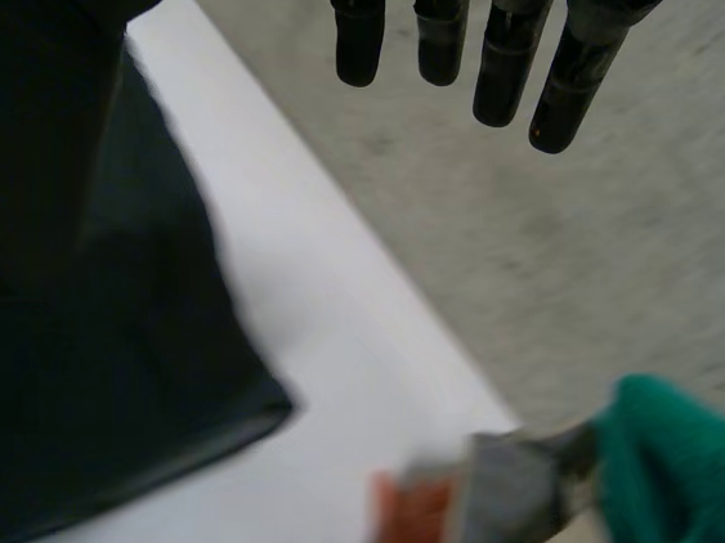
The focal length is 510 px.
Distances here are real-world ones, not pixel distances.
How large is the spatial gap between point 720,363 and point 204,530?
0.560m

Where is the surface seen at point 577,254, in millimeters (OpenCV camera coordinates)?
(233, -19, 560)

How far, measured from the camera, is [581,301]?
57.2 cm

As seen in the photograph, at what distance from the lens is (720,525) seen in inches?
6.37

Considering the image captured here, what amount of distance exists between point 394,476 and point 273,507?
0.383 ft

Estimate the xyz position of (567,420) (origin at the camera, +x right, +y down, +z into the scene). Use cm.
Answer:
(24.1, 17.5, 60.9)

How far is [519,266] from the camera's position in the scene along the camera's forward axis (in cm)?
58.0

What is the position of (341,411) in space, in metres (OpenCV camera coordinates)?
(-0.014, 0.091, 0.333)

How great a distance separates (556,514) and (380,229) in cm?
42.5

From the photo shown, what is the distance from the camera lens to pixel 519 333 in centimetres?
59.9

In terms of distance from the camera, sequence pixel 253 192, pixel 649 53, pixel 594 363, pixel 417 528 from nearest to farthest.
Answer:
pixel 417 528 < pixel 253 192 < pixel 649 53 < pixel 594 363

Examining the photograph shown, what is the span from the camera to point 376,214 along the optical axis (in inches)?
24.02

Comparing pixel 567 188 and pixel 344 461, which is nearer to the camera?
pixel 344 461

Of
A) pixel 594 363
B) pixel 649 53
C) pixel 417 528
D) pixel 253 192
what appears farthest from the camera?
pixel 594 363

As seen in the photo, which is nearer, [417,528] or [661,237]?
[417,528]

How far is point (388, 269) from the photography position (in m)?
0.578

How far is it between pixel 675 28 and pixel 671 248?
8.40 inches

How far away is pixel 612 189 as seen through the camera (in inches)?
21.08

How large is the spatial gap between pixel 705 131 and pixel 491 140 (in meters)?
0.200

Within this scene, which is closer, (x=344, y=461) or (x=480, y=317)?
(x=344, y=461)

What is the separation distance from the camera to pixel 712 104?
494mm

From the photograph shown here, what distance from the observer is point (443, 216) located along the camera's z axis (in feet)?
1.932

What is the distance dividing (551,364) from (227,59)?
514 millimetres
